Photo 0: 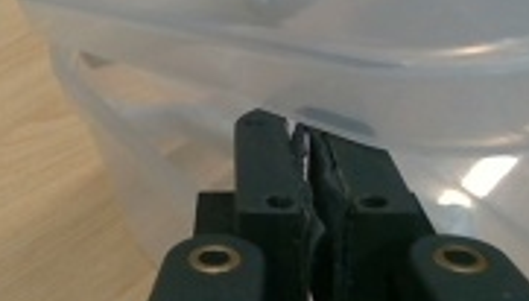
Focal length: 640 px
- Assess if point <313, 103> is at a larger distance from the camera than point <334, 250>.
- Yes
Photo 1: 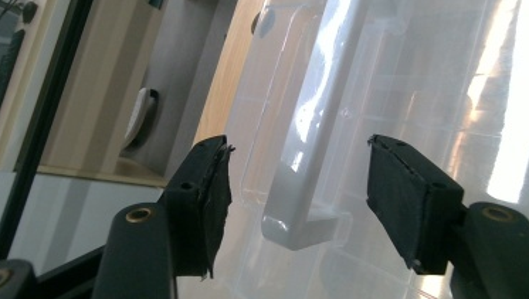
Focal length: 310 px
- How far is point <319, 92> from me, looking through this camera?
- 10.5 centimeters
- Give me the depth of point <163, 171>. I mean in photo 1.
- 170.0 centimeters
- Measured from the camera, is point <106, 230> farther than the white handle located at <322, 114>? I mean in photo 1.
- Yes
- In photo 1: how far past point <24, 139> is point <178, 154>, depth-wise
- 52.1 centimeters
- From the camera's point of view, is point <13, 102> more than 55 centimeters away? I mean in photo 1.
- Yes
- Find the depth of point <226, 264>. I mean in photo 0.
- 7.6 centimeters
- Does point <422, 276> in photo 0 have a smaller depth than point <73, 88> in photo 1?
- Yes
